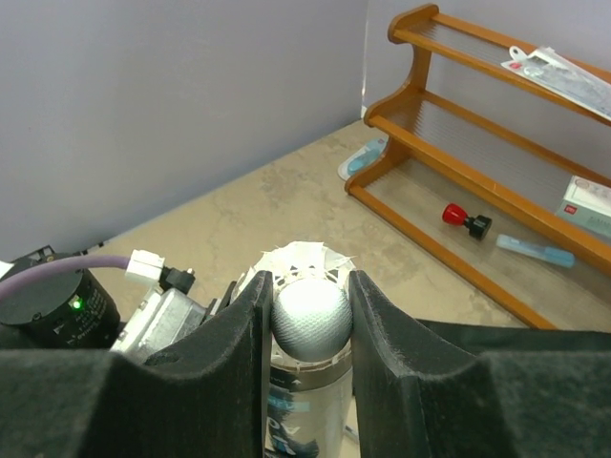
Need the farther of pixel [19, 247] and pixel [558, 323] from the camera. Pixel [19, 247]
Need the farther of pixel [208, 53] and pixel [516, 26] from the camera. Pixel [208, 53]
Need the farther of pixel [216, 327] and pixel [202, 111] from the camera. Pixel [202, 111]
Q: distance between pixel [216, 327] and pixel [516, 26]? Round it. 27 in
